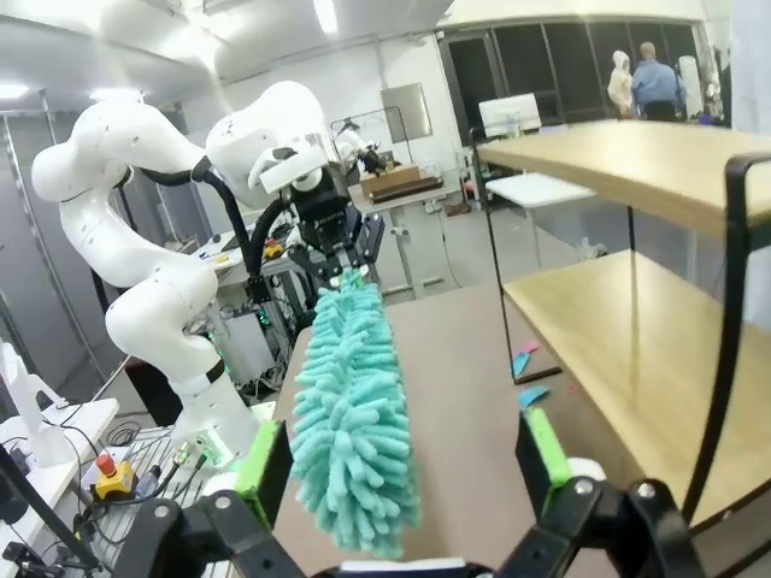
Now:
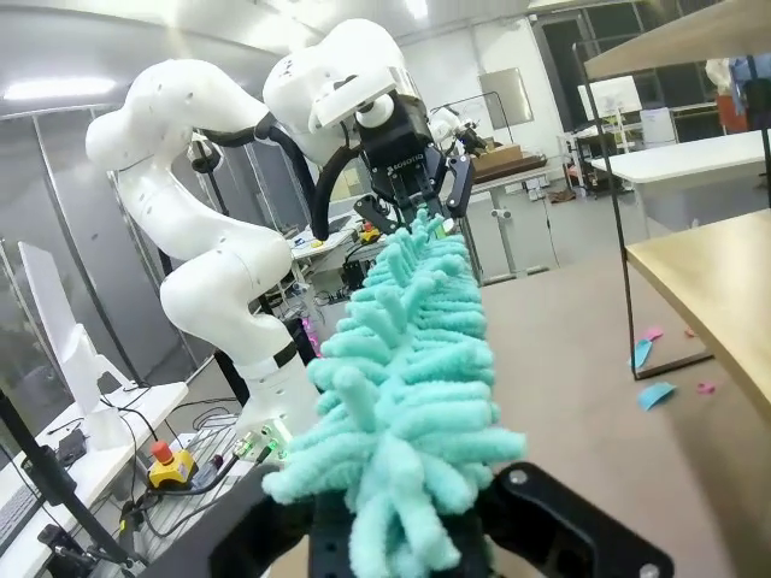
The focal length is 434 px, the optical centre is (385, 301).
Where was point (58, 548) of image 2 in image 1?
[25, 563]
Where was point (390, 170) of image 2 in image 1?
[317, 224]
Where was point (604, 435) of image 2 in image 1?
[490, 429]
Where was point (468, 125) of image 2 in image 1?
[369, 147]
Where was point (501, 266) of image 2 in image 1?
[399, 278]
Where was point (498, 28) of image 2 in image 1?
[404, 43]
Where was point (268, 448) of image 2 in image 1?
[203, 456]
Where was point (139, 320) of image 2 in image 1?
[46, 335]
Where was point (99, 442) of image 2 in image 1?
[43, 459]
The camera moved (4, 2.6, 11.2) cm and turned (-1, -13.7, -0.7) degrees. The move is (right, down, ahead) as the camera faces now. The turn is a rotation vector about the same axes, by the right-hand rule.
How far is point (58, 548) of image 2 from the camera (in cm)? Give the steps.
Same point in image 1: (25, 563)
Lens distortion: too large to triangulate
Depth by eye ≈ 48.9 cm
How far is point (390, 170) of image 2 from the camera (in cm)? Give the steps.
Same point in image 1: (317, 224)
Lens distortion: small
With the camera's turn undone = (317, 224) rotated by (1, 13.7, 0.7) degrees = (422, 217)
Disparity in y = 217 − 170 = 47 px
Pixels from centre = 217 − 301 = -84 px
Depth = (focal length × move down − pixels from centre × move ahead) ÷ disparity = (434 × 2.6 − (-84) × 11.2) ÷ 47 = (1128.4 − (-940.8)) ÷ 47 = 2069.2 ÷ 47 = 44.0 cm
